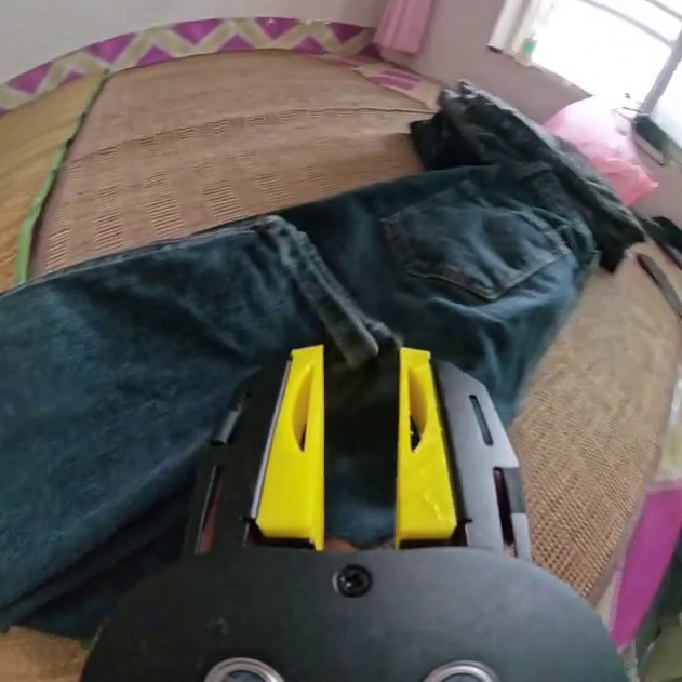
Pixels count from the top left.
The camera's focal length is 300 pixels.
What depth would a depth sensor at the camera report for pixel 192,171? Pixel 192,171 lies at roughly 16.6 inches from the camera.
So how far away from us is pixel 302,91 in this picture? Measured from the camera, pixel 302,91 is 30.2 inches away.
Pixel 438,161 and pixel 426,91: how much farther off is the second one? With pixel 438,161 set to zero depth, pixel 426,91 sits at 22.1 inches.
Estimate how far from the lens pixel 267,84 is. The distance from the camera to pixel 267,84 is 30.7 inches.
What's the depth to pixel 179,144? Relative to the camera, pixel 179,144 sits at a depth of 18.6 inches.
